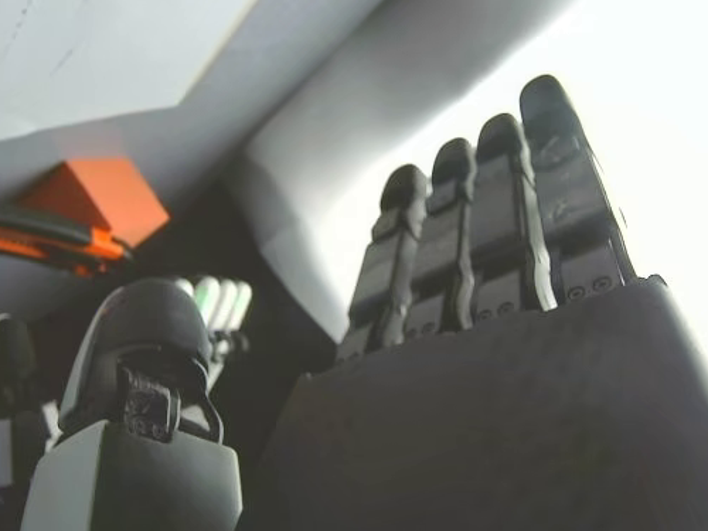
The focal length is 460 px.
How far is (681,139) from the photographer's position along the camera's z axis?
1.182 ft

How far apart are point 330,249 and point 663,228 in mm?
333

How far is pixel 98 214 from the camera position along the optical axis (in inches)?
13.64

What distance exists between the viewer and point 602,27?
1.113ft

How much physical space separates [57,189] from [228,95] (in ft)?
0.468

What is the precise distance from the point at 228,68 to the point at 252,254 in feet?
1.203

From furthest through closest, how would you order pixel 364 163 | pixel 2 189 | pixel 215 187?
pixel 215 187, pixel 364 163, pixel 2 189

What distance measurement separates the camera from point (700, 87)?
33.5 cm

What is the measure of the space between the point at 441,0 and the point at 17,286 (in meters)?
0.520

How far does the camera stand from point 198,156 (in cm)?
48.9

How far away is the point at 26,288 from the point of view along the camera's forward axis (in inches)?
22.03

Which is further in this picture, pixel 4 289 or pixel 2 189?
pixel 4 289

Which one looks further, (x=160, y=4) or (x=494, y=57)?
(x=494, y=57)

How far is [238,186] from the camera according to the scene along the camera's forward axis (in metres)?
0.610

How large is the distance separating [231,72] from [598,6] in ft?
0.909

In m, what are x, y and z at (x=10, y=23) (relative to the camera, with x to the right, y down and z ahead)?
(-0.135, -0.095, 0.192)

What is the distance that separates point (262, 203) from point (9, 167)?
0.303 meters

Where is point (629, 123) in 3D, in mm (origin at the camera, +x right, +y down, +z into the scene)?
(231, -119, 372)

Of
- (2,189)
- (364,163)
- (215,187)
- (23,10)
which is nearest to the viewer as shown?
(23,10)

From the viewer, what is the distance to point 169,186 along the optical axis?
53.1 centimetres

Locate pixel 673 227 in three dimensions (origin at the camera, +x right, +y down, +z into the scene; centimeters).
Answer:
(28.9, -3.5, 39.7)

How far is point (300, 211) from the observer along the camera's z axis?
1.719ft

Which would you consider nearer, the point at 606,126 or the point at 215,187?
the point at 606,126
